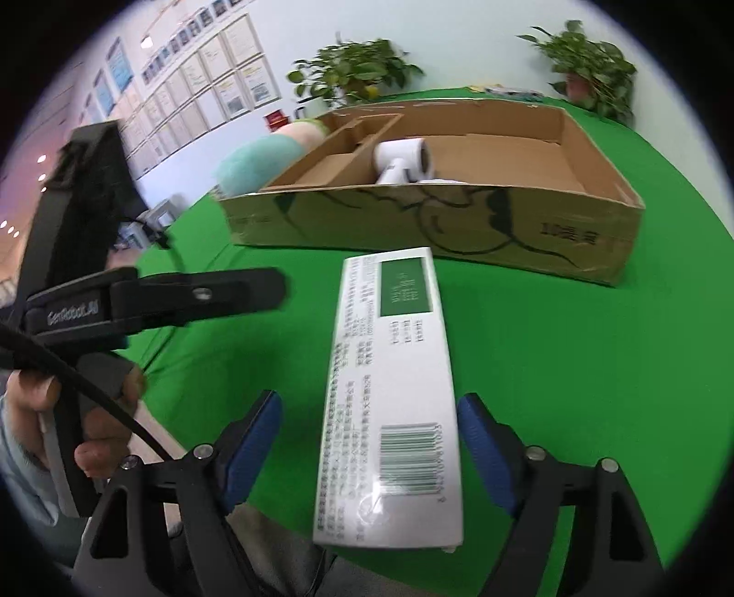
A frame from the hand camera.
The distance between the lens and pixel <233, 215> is 0.27m.
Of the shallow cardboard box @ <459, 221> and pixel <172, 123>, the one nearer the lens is the shallow cardboard box @ <459, 221>.
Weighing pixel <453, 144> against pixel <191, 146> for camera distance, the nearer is pixel <453, 144>.
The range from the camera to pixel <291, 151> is 0.27m.
